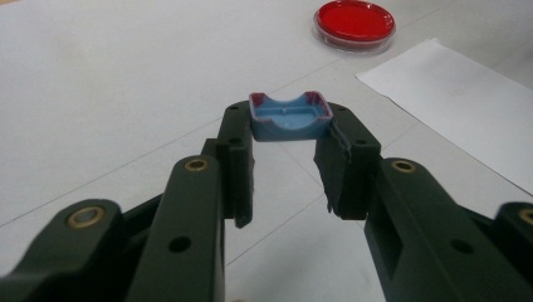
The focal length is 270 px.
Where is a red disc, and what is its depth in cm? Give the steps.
Location: (353, 20)
Opposite edges: (317, 20), (392, 20)
Size in pixels = 392 − 317 = 75 px
Actual size ≈ 7.6 cm
Depth = focal length × actual size ÷ size in pixels = 270 × 7.6 ÷ 75 = 27.4 cm
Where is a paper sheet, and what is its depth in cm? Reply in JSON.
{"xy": [470, 103], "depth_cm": 21.8}
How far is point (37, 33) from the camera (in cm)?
26.9
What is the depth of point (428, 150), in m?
0.189
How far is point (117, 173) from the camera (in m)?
0.174
